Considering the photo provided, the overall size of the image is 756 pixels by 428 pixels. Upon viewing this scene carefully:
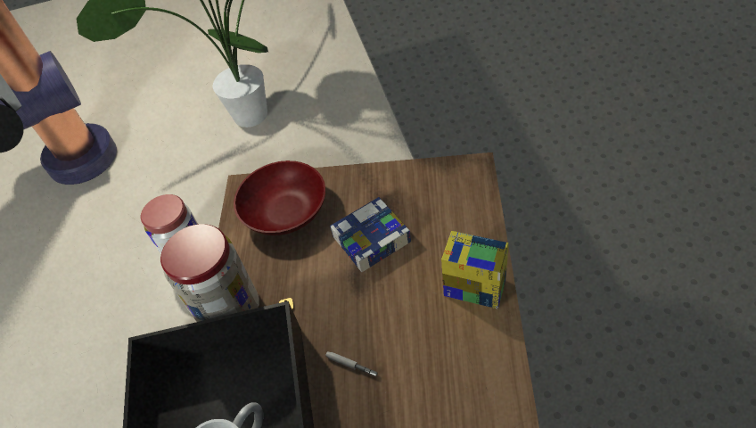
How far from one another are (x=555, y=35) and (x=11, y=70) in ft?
7.030

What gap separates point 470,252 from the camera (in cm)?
77.0

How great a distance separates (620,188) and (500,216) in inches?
50.56

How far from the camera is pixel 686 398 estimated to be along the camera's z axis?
5.249ft

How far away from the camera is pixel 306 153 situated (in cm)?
103.6

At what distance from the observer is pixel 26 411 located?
80.7 centimetres

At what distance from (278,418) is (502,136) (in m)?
1.670

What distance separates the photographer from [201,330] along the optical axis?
77.8 centimetres

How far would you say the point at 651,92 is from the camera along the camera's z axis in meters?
2.290

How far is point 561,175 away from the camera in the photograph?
209.9 centimetres

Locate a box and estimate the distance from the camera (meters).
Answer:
(474, 268), 0.761 meters

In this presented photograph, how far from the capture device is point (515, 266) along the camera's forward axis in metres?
1.901

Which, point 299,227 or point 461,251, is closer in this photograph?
point 461,251

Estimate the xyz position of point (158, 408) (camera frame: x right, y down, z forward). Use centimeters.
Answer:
(-27.5, 24.3, 78.3)

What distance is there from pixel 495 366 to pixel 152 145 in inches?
27.49

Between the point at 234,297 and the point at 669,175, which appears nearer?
the point at 234,297

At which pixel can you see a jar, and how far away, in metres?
(208, 273), 0.735 metres

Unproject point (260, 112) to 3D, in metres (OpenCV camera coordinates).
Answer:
(-0.202, -0.174, 1.078)

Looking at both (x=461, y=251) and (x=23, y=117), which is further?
(x=23, y=117)
